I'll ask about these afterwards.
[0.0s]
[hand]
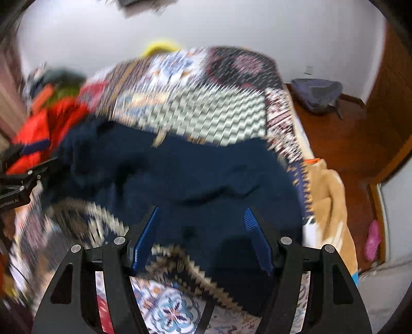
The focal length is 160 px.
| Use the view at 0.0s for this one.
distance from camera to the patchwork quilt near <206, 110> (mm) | 344 |
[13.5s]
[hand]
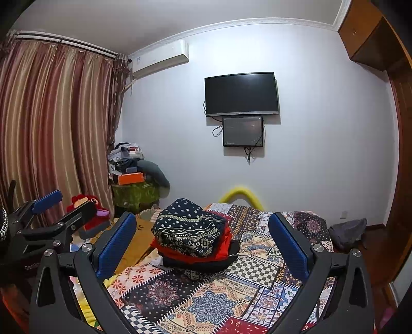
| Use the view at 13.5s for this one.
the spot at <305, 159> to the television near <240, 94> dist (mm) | 881 |
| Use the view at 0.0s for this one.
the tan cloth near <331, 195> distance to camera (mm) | 174 |
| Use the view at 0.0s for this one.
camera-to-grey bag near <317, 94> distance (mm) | 831 |
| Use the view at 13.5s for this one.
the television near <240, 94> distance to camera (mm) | 1365 |
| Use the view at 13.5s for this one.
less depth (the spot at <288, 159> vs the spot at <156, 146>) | spot at <288, 159> |
